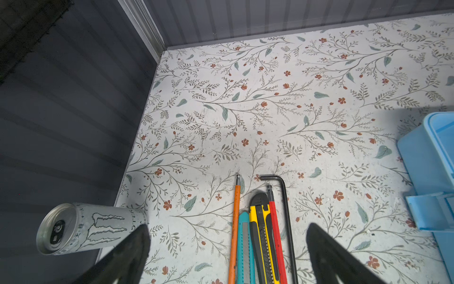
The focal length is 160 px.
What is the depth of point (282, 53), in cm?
45.0
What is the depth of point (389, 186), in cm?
28.0
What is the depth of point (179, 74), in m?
0.486
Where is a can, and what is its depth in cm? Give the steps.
Pixel: (79, 227)
Endpoints: (87, 204), (94, 249)
Apparent span = √((94 − 87)² + (249 − 204)²) = 46 px
Actual span ≈ 6.1 cm
Depth = focal length × actual span / apparent span = 160 × 6.1 / 46 = 21.2 cm
